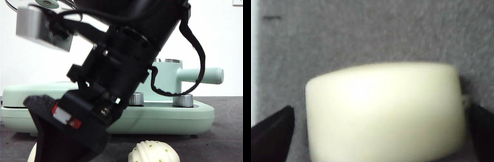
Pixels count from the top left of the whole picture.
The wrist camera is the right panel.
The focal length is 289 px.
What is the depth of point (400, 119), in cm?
9.5
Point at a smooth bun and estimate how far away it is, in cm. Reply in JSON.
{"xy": [386, 114], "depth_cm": 9.4}
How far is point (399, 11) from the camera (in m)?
0.140
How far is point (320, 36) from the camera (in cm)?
13.9
